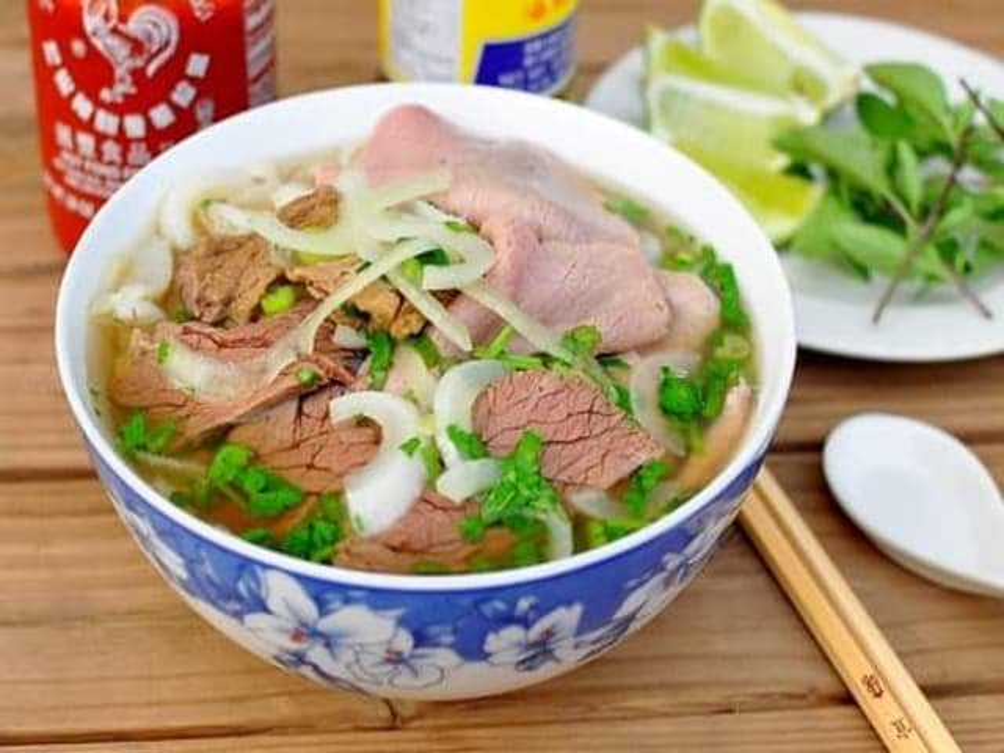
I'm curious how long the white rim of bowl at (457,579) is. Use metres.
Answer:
0.176
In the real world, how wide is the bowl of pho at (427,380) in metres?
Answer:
0.189
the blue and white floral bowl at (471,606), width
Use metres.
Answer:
0.171
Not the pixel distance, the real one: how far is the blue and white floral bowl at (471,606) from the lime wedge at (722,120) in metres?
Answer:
0.318
